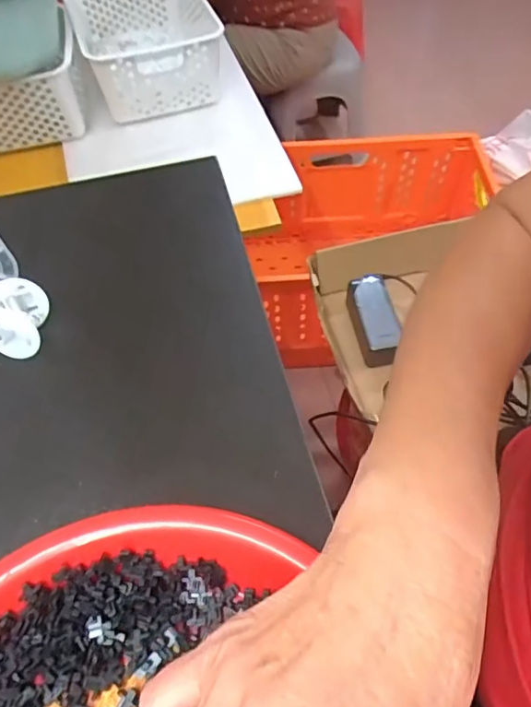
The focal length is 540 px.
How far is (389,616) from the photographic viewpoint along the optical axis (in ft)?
0.518

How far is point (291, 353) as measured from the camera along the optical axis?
3.802 feet

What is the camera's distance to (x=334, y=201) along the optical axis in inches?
52.49

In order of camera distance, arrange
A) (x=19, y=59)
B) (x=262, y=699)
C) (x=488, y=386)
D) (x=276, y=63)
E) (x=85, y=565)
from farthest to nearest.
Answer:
(x=276, y=63)
(x=19, y=59)
(x=85, y=565)
(x=488, y=386)
(x=262, y=699)

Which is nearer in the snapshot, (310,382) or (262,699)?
(262,699)

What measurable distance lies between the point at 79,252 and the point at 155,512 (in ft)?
0.673

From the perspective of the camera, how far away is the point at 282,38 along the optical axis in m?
1.166

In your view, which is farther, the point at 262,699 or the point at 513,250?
the point at 513,250

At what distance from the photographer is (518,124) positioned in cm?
144.4

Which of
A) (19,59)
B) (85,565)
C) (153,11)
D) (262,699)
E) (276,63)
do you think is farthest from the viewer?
(276,63)

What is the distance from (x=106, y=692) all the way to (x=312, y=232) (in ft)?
4.201

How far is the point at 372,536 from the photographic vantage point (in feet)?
0.583

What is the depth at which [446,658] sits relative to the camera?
0.154 meters

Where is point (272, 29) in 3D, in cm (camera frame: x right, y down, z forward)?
(1.6, -69.7, 115.5)

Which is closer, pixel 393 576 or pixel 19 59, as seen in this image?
pixel 393 576

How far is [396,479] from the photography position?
0.622ft

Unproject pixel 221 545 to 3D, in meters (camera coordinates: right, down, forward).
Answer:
(-0.020, 0.087, 0.242)

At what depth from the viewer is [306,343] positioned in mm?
1130

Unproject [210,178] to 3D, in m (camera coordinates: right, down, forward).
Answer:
(-0.042, -0.134, 0.411)

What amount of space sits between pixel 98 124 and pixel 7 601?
2.543 ft

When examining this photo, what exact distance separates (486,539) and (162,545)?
0.460 ft

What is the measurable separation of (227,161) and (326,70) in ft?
2.256

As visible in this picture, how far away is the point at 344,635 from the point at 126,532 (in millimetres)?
123
